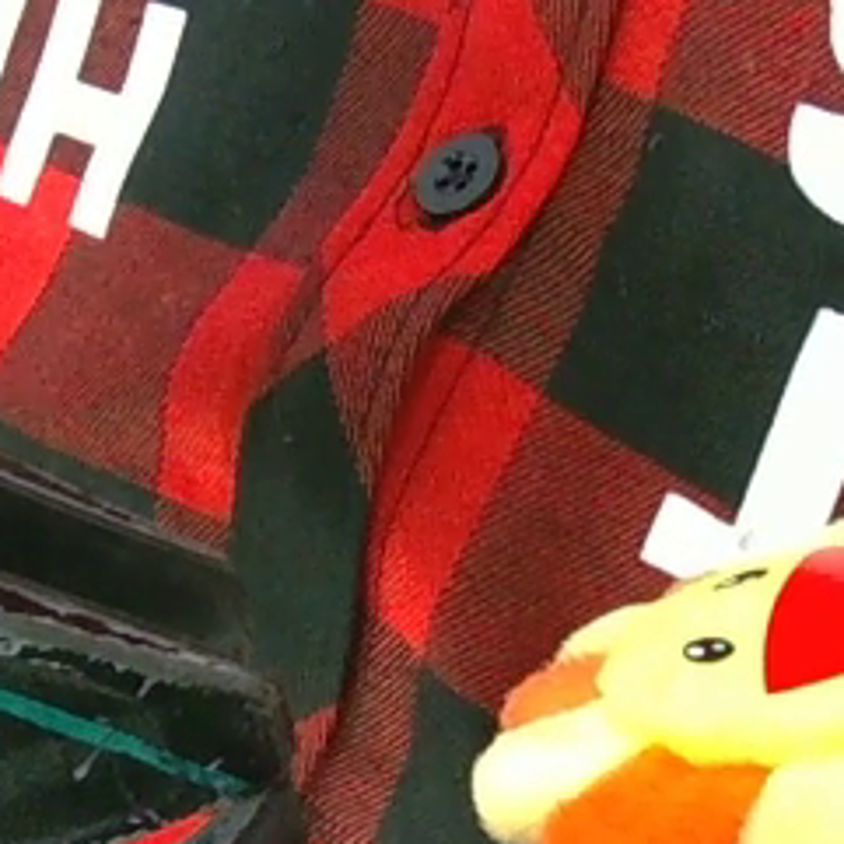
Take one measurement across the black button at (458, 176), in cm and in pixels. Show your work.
Actual size ~ 1.2 cm
Opposite edges: (416, 197), (498, 157)
Size in the image = sqrt((498 - 416)**2 + (197 - 157)**2) = 91 px
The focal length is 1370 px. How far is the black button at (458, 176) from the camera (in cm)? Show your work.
Distance = focal length * actual size / size in the image = 1370 * 1.2 / 91 = 18.1 cm
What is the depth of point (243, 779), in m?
0.136
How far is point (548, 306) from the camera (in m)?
0.170
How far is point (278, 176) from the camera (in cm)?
18.8
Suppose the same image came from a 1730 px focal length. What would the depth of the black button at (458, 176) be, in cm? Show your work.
Distance = focal length * actual size / size in the image = 1730 * 1.2 / 91 = 22.8 cm
